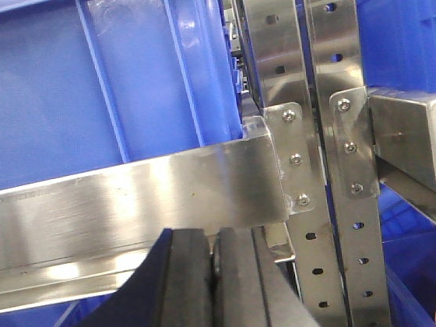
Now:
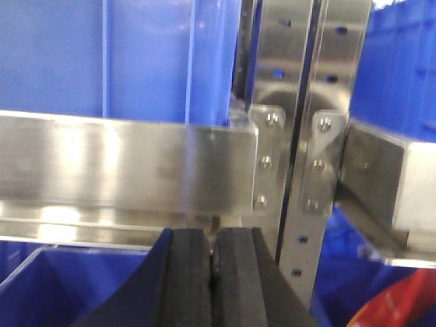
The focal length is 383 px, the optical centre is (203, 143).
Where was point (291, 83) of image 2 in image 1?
[297, 74]
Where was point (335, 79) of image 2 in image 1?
[340, 55]
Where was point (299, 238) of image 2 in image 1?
[354, 225]
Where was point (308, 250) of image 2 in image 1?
[367, 234]
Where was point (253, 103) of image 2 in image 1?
[265, 104]
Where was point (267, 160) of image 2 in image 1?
[297, 157]
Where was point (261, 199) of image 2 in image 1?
[303, 196]
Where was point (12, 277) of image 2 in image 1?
out of view
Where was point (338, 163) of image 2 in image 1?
[370, 139]
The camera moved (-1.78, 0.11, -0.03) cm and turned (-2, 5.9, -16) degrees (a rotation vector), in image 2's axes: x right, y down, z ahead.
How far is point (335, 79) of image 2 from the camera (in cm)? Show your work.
Match in image 1: (340, 55)
Lens distortion: small
Corrected for the turn = (340, 55) rotated by (2, -5.9, 16) degrees = (318, 79)
Shift in x = 318 - 335 = -17 px
Pixels from centre = 318 - 203 = 115 px
Depth = (focal length * move right - pixels from centre * move ahead) / shift = (383 * (-1.78) - 115 * (-0.03)) / (-17) = (-681.74 - (-3.45)) / (-17) = -678.29 / (-17) = 39.9 cm
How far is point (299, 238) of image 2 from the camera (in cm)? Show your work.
Match in image 1: (354, 225)
Lens distortion: small
Corrected for the turn = (354, 225) rotated by (2, -5.9, 16) degrees = (284, 240)
Shift in x = 284 - 299 = -15 px
Pixels from centre = 284 - 203 = 81 px
Depth = (focal length * move right - pixels from centre * move ahead) / shift = (383 * (-1.78) - 81 * (-0.03)) / (-15) = (-681.74 - (-2.43)) / (-15) = -679.31 / (-15) = 45.3 cm
